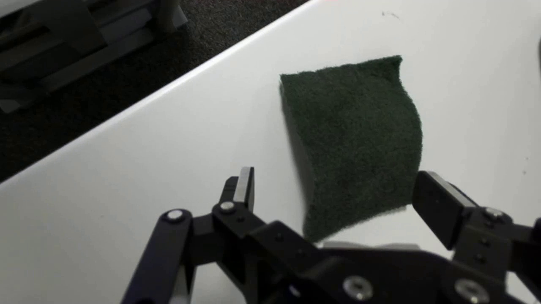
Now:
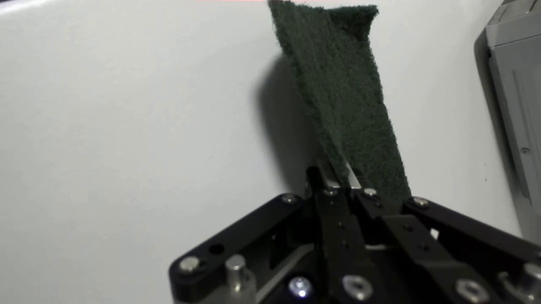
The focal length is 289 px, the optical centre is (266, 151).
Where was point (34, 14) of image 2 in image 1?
[167, 95]
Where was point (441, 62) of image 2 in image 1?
[483, 65]
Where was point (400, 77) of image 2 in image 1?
[427, 88]
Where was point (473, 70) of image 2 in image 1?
[531, 65]
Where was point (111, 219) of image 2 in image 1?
[203, 198]
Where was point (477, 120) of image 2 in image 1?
[525, 116]
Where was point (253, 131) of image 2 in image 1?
[286, 146]
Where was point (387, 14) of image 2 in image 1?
[421, 32]
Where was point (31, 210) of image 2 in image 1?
[168, 192]
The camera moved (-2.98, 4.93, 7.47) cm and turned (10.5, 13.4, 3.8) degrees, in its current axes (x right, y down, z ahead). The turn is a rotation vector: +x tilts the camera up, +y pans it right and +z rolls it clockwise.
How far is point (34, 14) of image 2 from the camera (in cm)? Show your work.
In image 1: (167, 95)
Lens distortion: small
Without the rotation = (167, 95) rotated by (-10.5, -13.4, -3.8) degrees = (84, 155)
Disparity in y = 155 - 14 = 141 px
Pixels from centre = 155 - 151 = 4 px
Depth = (focal length × move down - pixels from centre × move ahead) / disparity = (289 × 4.93 - 4 × 7.47) / 141 = (1424.77 - 29.88) / 141 = 1394.89 / 141 = 9.9 cm
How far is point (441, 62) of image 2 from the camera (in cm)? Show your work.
In image 1: (483, 65)
Lens distortion: small
Without the rotation = (483, 65) rotated by (-10.5, -13.4, -3.8) degrees = (383, 118)
Disparity in x = 383 - 441 = -58 px
Pixels from centre = 383 - 266 = 117 px
Depth = (focal length × move right - pixels from centre × move ahead) / disparity = (289 × (-2.98) - 117 × 7.47) / (-58) = (-861.22 - 873.99) / (-58) = -1735.21 / (-58) = 29.9 cm
